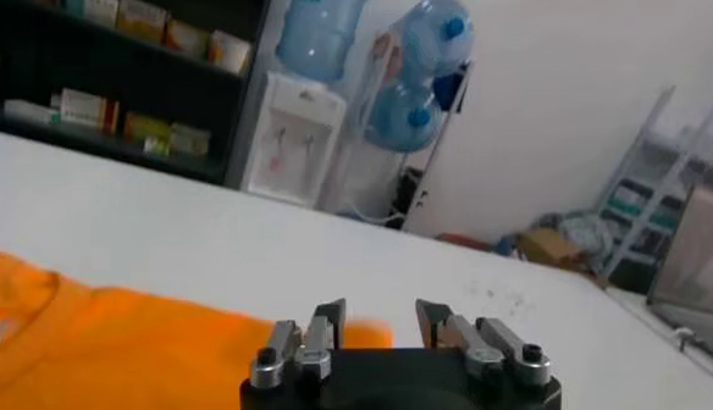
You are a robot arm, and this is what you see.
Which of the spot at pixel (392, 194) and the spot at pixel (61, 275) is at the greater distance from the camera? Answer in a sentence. Of the spot at pixel (392, 194) and the spot at pixel (61, 275), the more distant from the viewpoint is the spot at pixel (392, 194).
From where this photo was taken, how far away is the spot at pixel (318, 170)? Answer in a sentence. Measured from the camera, the spot at pixel (318, 170) is 1.6 meters away.
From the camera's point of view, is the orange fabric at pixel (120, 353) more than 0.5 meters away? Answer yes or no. No.
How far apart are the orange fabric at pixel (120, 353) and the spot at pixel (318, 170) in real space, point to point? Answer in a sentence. The spot at pixel (318, 170) lies at a distance from the orange fabric at pixel (120, 353) of about 1.3 meters.
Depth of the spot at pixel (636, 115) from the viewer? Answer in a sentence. The distance between the lens and the spot at pixel (636, 115) is 2.2 meters.
